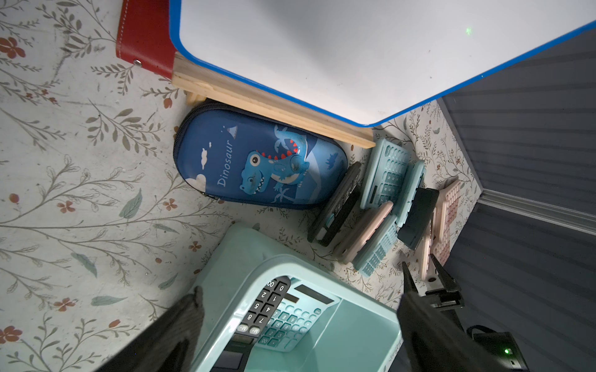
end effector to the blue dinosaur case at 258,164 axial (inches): 6.7
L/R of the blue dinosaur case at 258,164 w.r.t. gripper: left
